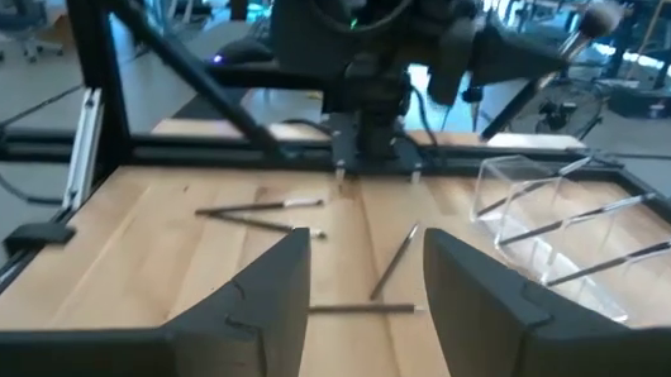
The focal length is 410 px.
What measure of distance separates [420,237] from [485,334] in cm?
39.6

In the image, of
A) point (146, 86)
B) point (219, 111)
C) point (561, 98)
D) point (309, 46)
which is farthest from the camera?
point (146, 86)

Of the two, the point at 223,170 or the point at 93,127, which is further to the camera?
the point at 223,170

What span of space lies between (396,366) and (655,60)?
482.2 cm

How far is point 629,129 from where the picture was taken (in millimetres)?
3370

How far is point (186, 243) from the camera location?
1.405 ft

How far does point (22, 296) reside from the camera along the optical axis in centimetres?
35.1

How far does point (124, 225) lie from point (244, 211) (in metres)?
0.131

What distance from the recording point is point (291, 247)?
0.090m

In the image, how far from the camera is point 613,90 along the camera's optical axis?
3.607 meters

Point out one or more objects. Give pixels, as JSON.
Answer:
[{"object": "clear holder", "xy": [538, 219]}]

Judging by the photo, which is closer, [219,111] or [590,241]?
[590,241]

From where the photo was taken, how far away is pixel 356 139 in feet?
2.017

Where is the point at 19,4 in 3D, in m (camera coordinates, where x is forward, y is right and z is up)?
(3.568, -2.835, 1.653)

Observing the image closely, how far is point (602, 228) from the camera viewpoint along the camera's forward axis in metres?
0.498

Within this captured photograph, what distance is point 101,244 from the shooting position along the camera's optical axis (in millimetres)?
417

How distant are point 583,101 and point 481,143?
233.1cm

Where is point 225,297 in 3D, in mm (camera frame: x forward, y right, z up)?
(67, -18, -18)
